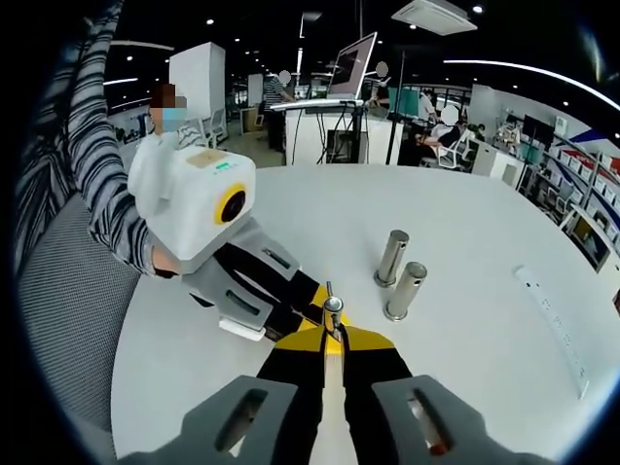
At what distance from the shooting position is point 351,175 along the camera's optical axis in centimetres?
47.2

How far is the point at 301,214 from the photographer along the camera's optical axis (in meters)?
0.335

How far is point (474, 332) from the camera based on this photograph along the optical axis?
5.98 inches

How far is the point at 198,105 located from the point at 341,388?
3978 millimetres

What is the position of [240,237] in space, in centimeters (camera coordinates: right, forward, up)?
(-5.6, 16.1, -0.4)

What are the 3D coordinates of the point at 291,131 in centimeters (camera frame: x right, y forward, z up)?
(-19.2, 185.8, 99.0)

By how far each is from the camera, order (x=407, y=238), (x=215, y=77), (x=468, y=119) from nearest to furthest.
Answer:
(x=407, y=238) → (x=215, y=77) → (x=468, y=119)

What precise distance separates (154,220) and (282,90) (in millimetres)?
4024

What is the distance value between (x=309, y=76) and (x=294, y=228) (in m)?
4.948

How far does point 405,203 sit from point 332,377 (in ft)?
1.103

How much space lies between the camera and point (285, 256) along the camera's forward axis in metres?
0.172

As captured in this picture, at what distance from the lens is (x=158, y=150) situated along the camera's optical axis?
0.084 metres

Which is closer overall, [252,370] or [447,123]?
[252,370]

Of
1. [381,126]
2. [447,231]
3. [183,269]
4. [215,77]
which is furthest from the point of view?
[215,77]

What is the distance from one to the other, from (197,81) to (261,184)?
3669 mm

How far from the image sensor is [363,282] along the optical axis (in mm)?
222

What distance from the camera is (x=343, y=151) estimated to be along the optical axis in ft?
8.227

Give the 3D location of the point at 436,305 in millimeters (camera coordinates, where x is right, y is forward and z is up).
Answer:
(140, 188, -82)

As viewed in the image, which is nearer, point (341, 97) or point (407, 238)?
point (407, 238)

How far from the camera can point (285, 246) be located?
0.272 metres

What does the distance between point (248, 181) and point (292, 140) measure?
1.992 metres

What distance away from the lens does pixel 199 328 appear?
171mm
